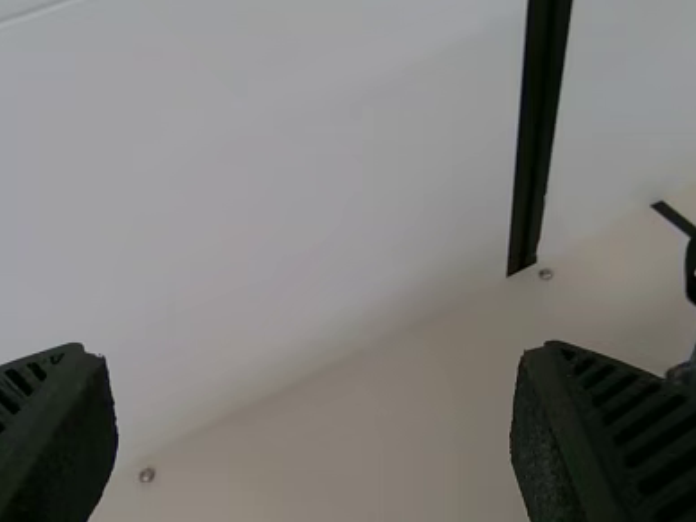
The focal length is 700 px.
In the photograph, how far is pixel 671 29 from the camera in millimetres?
609

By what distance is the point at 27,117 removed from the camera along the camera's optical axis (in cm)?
40.2

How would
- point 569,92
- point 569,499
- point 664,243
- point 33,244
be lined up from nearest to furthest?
1. point 569,499
2. point 33,244
3. point 569,92
4. point 664,243

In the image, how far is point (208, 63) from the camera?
43.2 cm

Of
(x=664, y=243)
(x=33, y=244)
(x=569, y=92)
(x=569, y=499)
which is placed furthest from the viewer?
(x=664, y=243)

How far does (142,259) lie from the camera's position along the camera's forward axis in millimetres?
500

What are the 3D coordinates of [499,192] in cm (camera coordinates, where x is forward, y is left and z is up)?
(64.1, -13.9, 6.2)

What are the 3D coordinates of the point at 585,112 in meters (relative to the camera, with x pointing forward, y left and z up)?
(0.626, -0.212, 0.132)

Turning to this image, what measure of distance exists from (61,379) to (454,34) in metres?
0.453

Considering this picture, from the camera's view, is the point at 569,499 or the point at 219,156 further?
the point at 219,156

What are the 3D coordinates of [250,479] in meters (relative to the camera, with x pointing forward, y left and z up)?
(0.606, 0.086, -0.192)

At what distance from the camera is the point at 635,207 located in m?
0.764

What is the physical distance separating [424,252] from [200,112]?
26.8 centimetres

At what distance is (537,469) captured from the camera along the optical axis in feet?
0.340

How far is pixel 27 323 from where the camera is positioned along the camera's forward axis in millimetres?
487

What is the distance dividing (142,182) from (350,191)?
164 millimetres

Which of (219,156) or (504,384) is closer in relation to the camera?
(219,156)

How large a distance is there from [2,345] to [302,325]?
24.4 cm

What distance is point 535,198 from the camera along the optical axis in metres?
0.671

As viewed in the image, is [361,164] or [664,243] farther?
[664,243]

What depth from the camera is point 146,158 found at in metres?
0.452

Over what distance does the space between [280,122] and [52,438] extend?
0.407m

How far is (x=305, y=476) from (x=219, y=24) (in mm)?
376
